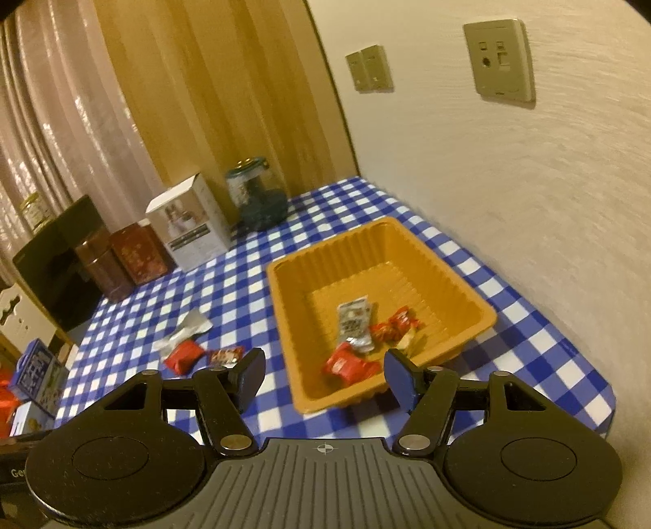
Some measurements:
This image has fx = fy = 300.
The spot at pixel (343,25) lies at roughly 45.6cm from the camera.
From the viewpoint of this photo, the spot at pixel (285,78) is 63.1cm away.
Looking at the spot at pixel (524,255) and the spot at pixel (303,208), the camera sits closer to the spot at pixel (524,255).
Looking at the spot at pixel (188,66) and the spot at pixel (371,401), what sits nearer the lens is the spot at pixel (371,401).
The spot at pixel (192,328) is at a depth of 49.2cm.
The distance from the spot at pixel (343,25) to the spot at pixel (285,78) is 22.1cm.
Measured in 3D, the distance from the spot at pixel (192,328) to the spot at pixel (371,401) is 33.8cm.
